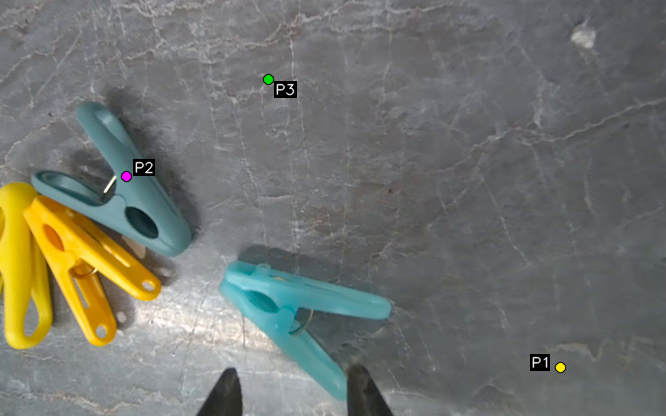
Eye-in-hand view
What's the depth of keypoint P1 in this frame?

It's 120 mm away.

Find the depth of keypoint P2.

Somewhere near 104 mm.

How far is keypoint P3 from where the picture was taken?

The camera is 114 mm from keypoint P3.

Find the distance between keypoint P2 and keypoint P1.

roughly 152 mm

